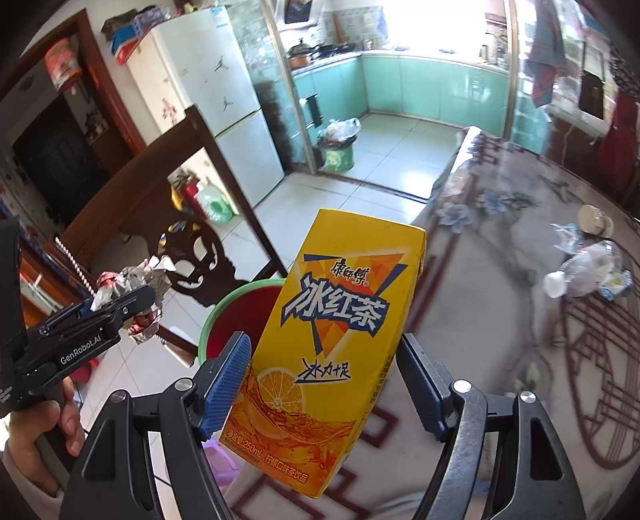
(1) Along the optical axis, what's the offset from the tall yellow drink carton near x=339, y=331 to the spot at pixel x=457, y=356?
Solution: 12.0 centimeters
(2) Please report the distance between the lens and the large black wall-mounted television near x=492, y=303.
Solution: There isn't a large black wall-mounted television in this view.
